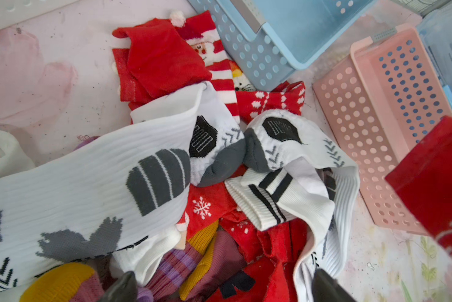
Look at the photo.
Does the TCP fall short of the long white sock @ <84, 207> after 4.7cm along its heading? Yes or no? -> Yes.
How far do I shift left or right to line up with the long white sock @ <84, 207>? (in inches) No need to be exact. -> 4in left.
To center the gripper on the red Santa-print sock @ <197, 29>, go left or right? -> Left.
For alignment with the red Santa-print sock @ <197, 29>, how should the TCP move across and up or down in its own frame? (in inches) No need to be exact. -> 1in left / 5in up.
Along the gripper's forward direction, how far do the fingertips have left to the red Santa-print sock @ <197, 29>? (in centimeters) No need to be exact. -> 26cm.
